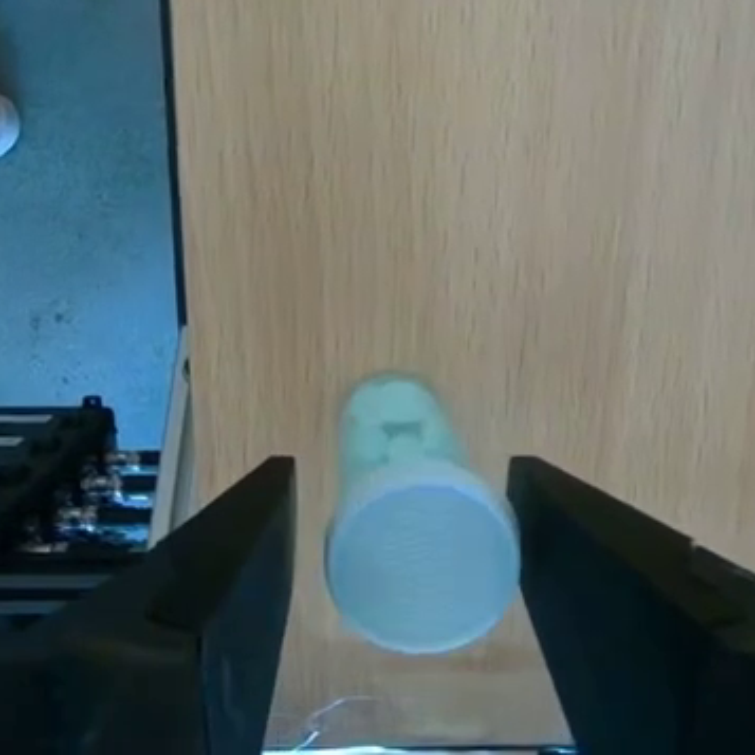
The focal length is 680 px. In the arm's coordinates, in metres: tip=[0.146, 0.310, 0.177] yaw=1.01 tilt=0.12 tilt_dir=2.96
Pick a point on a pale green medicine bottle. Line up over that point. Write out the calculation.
Pale green medicine bottle: pixel (402, 491)
Going straight down, the gripper lands at: (411, 485)
Gap right in the picture ≈ -0.003 m
Gap up in the picture ≈ 0.010 m
Picture right, in the arm's axes = (cos(yaw), sin(yaw)) = (cos(1.01), sin(1.01)) = (0.532, 0.847)
Picture up, in the arm's axes = (-sin(yaw), cos(yaw)) = (-0.847, 0.532)
Move = gap right * picture right + gap up * picture up = -0.003 * (0.532, 0.847) + 0.010 * (-0.847, 0.532) = (-0.010, 0.003) m
New position = tip + move = (0.146, 0.310) + (-0.010, 0.003) = (0.136, 0.313) m
Distance to move = sqrt((-0.010)^2 + 0.003^2) = 0.010 m
Lined up already (within 0.02 m)? 0.010 < 0.02, so yes
